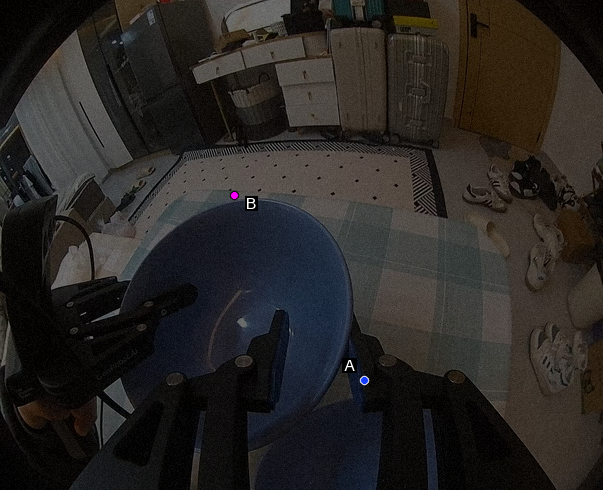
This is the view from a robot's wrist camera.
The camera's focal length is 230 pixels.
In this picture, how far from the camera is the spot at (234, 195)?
About 0.5 metres
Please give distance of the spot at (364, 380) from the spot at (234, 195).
About 0.5 metres
